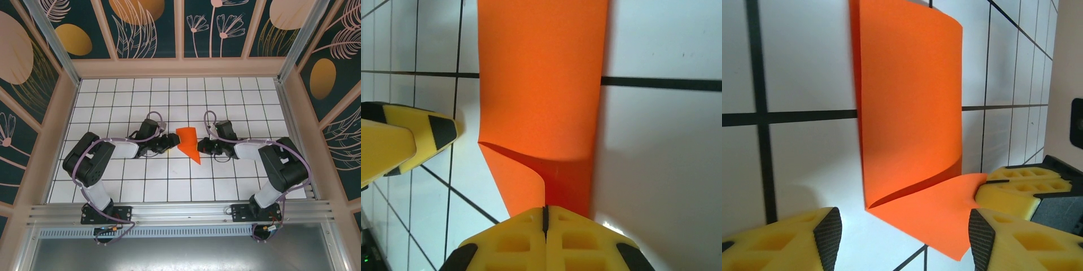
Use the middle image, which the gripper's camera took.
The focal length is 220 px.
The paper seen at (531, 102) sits 12.4 cm from the camera.
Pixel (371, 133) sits 10.6 cm from the camera.
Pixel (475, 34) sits 16.7 cm from the camera.
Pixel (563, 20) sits 10.7 cm from the camera.
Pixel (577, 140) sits 10.7 cm from the camera.
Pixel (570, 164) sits 11.0 cm from the camera.
